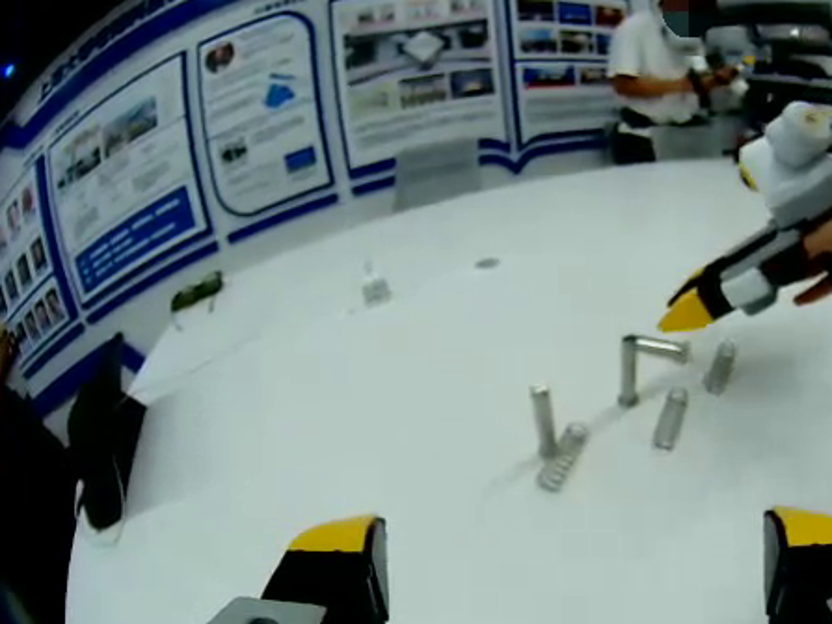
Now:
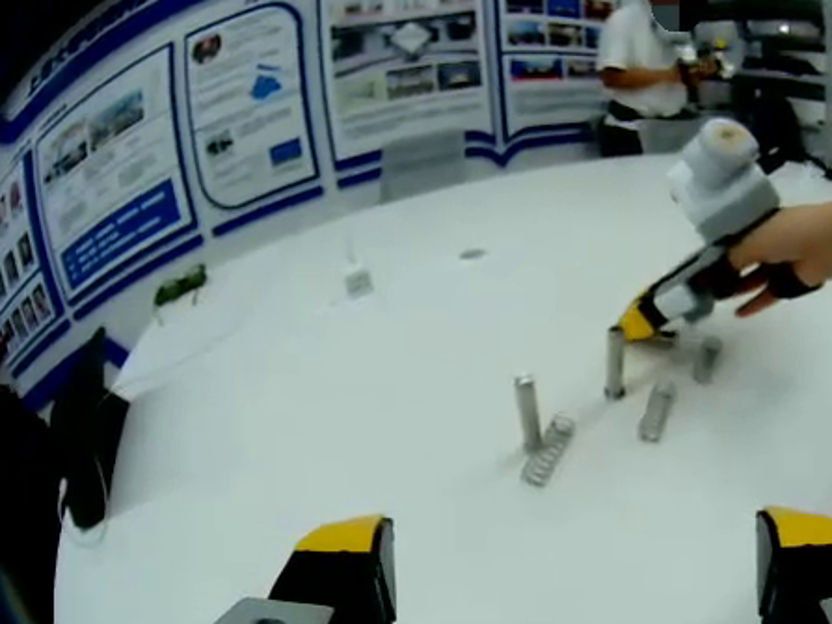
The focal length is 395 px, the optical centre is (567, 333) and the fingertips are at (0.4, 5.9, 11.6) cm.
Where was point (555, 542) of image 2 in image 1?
[568, 547]
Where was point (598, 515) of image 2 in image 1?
[611, 520]
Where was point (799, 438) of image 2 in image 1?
[809, 442]
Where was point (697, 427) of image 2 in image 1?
[709, 434]
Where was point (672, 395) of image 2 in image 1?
[686, 403]
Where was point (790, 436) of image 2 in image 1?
[800, 441]
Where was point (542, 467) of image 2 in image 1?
[558, 473]
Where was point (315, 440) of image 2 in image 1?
[330, 445]
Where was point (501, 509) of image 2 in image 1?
[514, 516]
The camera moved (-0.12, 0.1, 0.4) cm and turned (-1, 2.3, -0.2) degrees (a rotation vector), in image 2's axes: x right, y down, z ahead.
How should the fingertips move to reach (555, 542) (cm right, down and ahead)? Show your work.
Match in image 1: (568, 547)
Lens distortion: too large to triangulate
Depth ≈ 19.6 cm
Right of the camera ≈ -0.7 cm
Down from the camera ≈ 11.5 cm
Offset = (right, down, depth) - fingertips = (-0.7, 11.5, 19.6) - (0.4, 5.9, 11.6) = (-1.1, 5.6, 8.0) cm
Between the fingers? no
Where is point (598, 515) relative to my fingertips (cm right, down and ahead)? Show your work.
Match in image 1: (611, 520)
Lens distortion: too large to triangulate
Depth ≈ 21.1 cm
Right of the camera ≈ 1.8 cm
Down from the camera ≈ 10.5 cm
Offset = (right, down, depth) - fingertips = (1.8, 10.5, 21.1) - (0.4, 5.9, 11.6) = (1.4, 4.6, 9.5) cm
Between the fingers? no
